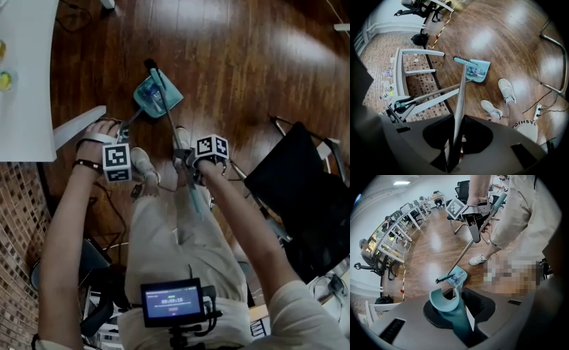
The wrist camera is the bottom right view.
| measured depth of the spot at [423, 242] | 41.3 inches |
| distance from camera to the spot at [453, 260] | 31.7 inches |
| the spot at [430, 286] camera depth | 27.1 inches |
